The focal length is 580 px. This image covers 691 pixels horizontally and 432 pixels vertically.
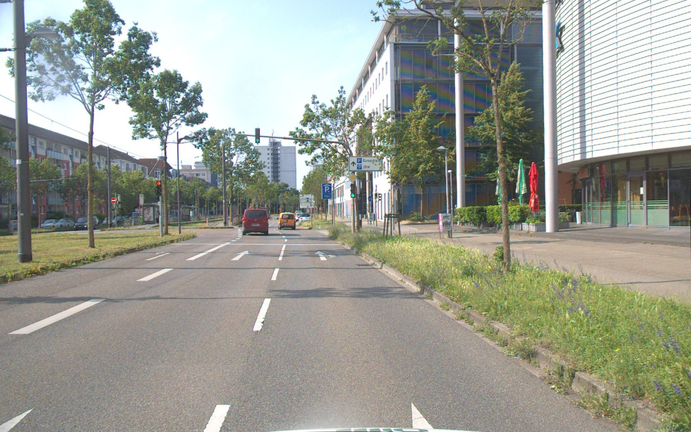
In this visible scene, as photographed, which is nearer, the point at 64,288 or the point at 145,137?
the point at 64,288

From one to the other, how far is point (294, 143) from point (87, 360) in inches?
1235

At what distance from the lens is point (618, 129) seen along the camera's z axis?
1047 inches

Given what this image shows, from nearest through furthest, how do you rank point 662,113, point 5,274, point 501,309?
point 501,309
point 5,274
point 662,113

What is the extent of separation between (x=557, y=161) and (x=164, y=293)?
2282 cm

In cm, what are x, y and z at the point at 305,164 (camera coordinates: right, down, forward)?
(-294, -290, 3684)

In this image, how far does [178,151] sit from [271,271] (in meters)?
24.6

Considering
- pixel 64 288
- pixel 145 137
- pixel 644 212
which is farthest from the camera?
pixel 145 137

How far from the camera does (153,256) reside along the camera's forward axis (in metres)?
21.7

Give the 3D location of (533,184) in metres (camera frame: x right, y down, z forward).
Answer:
(10.88, -1.58, 34.71)

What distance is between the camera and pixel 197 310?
31.3 feet

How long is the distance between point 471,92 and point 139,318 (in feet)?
193

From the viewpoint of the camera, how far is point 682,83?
23.7 m

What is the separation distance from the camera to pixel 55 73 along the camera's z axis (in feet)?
77.3

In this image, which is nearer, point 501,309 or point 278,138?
point 501,309

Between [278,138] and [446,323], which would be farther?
[278,138]

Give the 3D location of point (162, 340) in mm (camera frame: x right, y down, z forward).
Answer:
(-2336, 1510, 7190)

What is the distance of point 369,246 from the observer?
21.5 metres

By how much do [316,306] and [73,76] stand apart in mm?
18877

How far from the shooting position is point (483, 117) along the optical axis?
195 ft

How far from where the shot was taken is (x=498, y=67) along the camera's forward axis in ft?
36.9

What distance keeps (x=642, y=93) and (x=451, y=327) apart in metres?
21.7

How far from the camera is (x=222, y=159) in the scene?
7097cm
